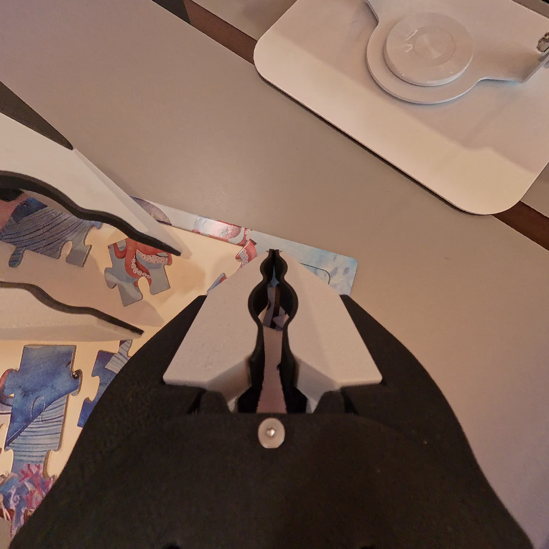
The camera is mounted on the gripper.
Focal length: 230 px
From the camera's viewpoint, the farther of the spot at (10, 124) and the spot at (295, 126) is the spot at (295, 126).
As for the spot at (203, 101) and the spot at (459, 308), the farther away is the spot at (203, 101).
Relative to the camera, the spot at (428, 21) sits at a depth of 17.1 centimetres.
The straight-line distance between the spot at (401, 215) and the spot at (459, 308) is 7.1 centimetres.
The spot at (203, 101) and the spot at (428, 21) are 17.8 centimetres apart.
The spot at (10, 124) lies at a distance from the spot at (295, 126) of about 15.7 centimetres.
